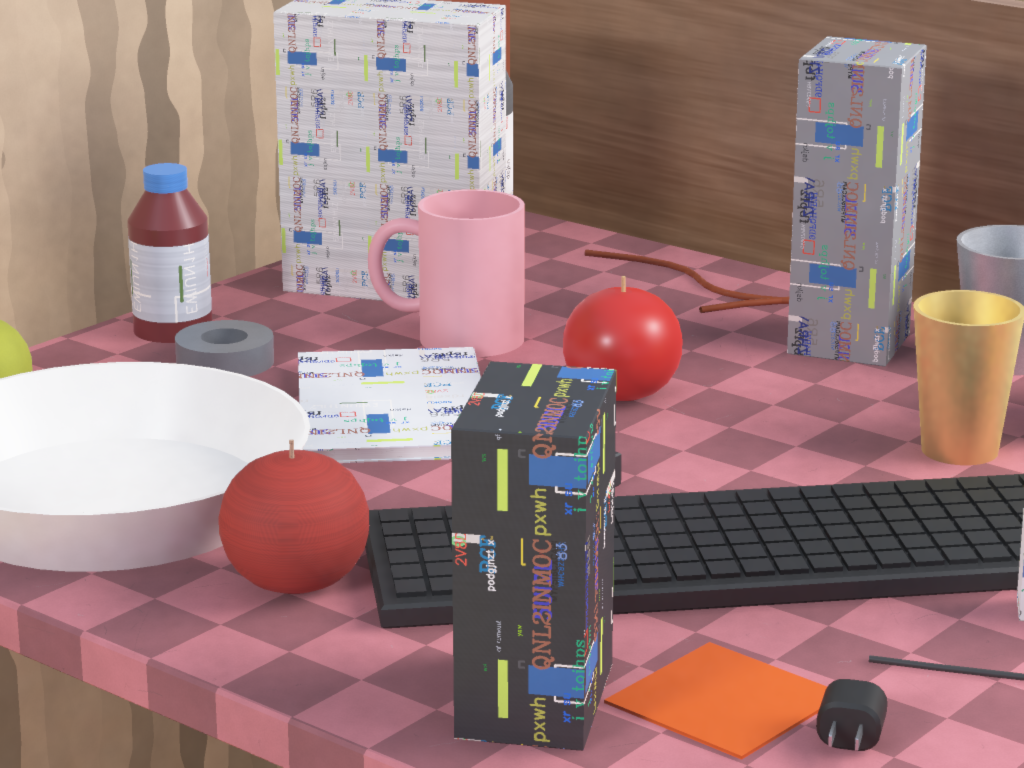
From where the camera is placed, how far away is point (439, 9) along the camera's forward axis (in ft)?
5.905

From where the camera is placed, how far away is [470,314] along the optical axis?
172.7 cm

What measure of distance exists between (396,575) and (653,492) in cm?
21.3

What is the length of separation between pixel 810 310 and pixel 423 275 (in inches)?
10.45

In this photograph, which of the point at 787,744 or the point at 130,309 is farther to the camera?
the point at 130,309

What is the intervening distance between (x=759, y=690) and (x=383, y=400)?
0.438 meters

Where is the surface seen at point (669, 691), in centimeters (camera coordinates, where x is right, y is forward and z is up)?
(7.9, 127.6, -15.5)

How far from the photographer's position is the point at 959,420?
1.544 meters

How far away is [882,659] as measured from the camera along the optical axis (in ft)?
4.286

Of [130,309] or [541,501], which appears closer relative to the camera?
[541,501]

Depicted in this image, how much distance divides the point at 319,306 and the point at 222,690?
0.595 m

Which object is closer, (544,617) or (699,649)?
(544,617)

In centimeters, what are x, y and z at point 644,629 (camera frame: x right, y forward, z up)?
(7.0, 134.6, -13.0)

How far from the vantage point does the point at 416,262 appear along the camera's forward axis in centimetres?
183.0

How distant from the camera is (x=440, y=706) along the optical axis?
126.6 cm

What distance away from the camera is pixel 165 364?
159.6cm

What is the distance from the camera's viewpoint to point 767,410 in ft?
5.393
